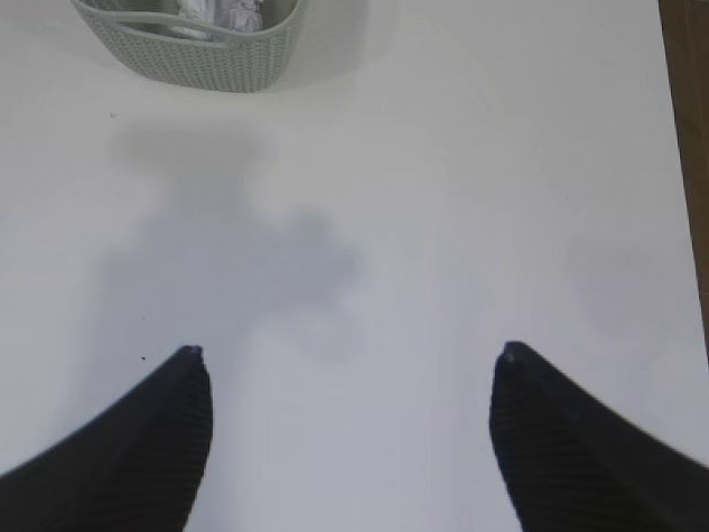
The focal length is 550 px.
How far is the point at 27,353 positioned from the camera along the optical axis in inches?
14.15

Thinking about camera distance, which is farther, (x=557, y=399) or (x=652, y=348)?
(x=652, y=348)

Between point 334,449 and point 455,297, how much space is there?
0.14 metres

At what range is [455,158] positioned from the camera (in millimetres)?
429

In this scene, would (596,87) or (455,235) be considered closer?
(455,235)

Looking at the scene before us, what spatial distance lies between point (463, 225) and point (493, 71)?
140 millimetres

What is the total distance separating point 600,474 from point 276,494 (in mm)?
317

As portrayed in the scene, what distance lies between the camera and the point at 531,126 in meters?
0.44

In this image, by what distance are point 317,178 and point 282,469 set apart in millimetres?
204

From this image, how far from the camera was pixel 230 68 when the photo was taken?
375 mm

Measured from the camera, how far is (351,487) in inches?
14.30

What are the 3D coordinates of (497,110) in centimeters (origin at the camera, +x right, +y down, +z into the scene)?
(11.7, -12.7, 44.4)

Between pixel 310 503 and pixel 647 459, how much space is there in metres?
0.32

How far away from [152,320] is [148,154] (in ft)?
0.40

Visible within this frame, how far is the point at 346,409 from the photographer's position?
374 mm

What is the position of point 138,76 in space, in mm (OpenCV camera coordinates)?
(-164, -144, 415)

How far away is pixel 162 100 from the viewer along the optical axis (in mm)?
413

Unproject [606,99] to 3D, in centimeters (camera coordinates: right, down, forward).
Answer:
(21.1, -14.0, 45.8)

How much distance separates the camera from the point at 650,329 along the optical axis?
1.356 ft

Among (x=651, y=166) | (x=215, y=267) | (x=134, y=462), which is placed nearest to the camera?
(x=134, y=462)

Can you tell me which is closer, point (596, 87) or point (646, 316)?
point (646, 316)

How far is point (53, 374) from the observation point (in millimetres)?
358

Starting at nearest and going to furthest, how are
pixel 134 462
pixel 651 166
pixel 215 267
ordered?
pixel 134 462, pixel 215 267, pixel 651 166
